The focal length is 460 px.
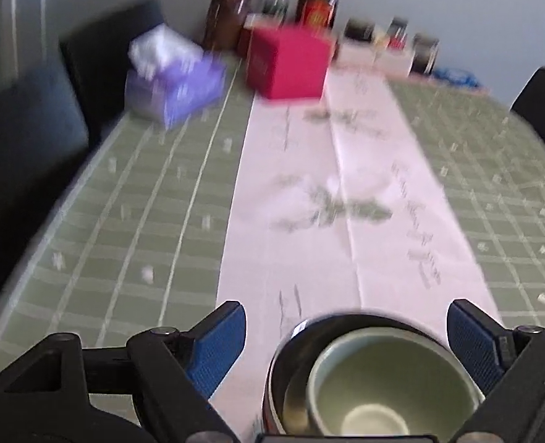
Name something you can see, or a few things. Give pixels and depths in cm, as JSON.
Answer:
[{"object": "red box", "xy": [288, 68], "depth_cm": 79.8}, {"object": "steel bowl", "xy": [290, 380], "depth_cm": 24.2}, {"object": "purple tissue box", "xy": [173, 83], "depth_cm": 68.9}, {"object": "pale green bowl", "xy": [390, 395], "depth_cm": 26.9}, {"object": "pink runner", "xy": [337, 206], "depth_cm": 58.6}]

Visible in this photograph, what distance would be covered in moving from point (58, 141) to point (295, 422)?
20.88 inches

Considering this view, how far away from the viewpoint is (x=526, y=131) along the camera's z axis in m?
0.899

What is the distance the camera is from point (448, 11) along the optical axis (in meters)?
1.059

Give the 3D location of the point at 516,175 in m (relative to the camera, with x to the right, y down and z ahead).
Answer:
(0.419, -0.077, 0.715)

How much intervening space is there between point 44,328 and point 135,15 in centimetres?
71.2

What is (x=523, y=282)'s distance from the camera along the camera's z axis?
49.7 cm

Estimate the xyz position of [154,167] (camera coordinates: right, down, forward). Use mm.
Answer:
(-161, -72, 612)

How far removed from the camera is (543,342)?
3.46 inches

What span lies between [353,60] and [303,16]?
167 mm

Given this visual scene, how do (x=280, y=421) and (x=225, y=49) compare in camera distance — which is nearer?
(x=280, y=421)

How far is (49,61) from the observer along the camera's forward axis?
568 mm

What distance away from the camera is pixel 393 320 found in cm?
28.1

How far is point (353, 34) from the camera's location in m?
1.054

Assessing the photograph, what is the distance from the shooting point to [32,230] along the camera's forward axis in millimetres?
517

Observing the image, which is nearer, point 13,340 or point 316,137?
point 13,340

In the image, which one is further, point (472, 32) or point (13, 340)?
point (472, 32)

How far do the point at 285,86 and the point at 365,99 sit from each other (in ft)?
0.608
